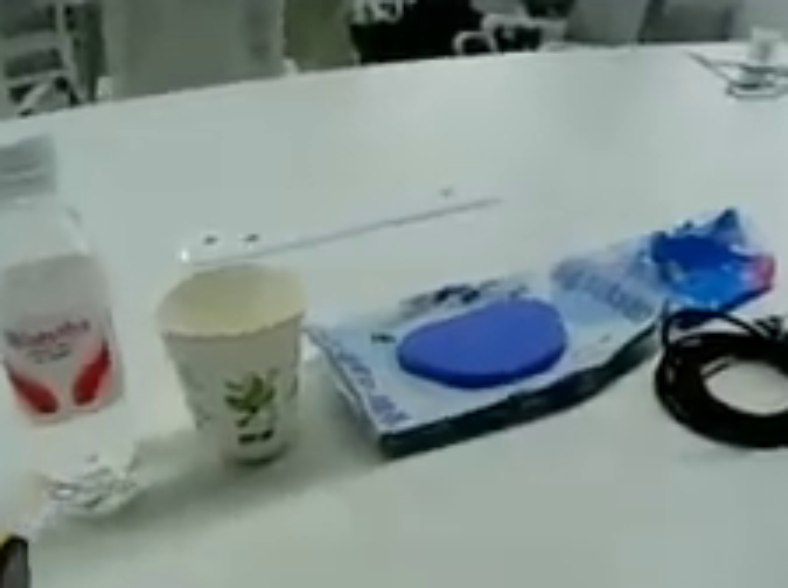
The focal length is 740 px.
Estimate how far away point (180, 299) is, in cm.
35.2
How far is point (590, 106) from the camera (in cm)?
102.9
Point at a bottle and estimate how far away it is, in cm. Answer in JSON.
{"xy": [43, 292], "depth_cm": 26.5}
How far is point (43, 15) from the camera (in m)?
2.839
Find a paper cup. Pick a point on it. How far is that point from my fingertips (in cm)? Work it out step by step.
Where the fingertips would meet: at (397, 514), depth ≈ 12.4 cm
Paper cup: at (253, 400), depth ≈ 33.5 cm
Forward = object depth - fingertip depth = 33.5 - 12.4 = 21.1 cm
Right of the fingertips ≈ -7.1 cm
Down from the fingertips ≈ 3.0 cm
Total distance = sqrt(forward^2 + right^2 + down^2) = sqrt(21.1^2 + (-7.1)^2 + 3.0^2) = 22.5 cm
